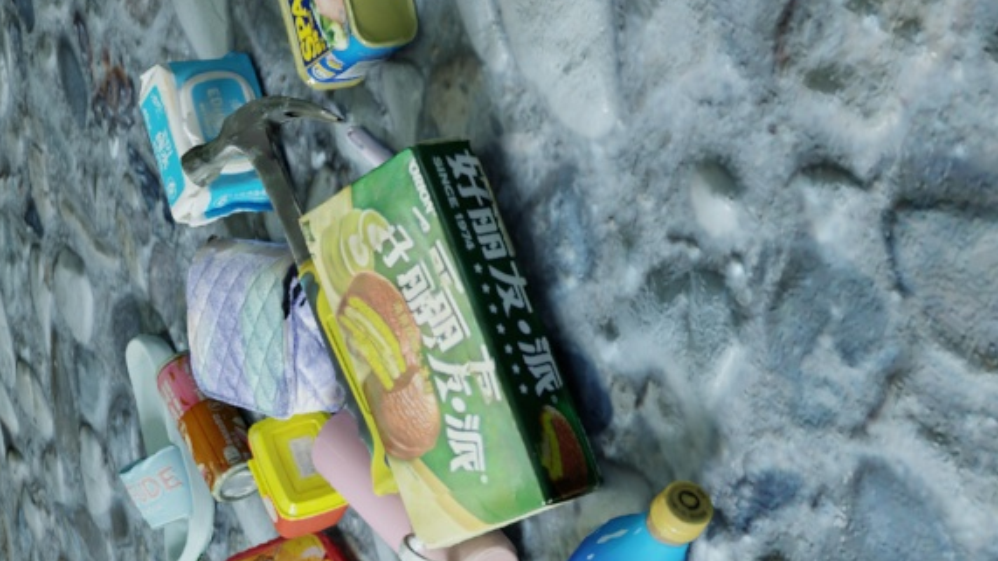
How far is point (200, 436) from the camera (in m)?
1.461
